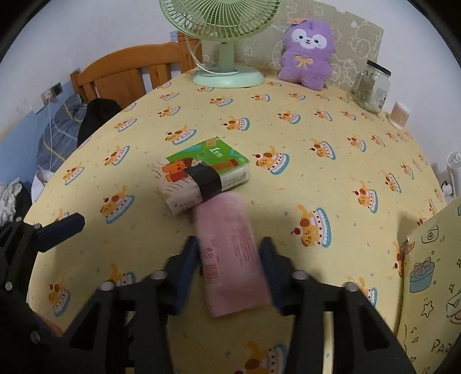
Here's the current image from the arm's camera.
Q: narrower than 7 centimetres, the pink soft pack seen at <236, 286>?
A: Yes.
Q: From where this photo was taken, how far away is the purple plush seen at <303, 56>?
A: ~30.0 centimetres.
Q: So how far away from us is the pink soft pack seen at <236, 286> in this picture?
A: ~10.2 centimetres.
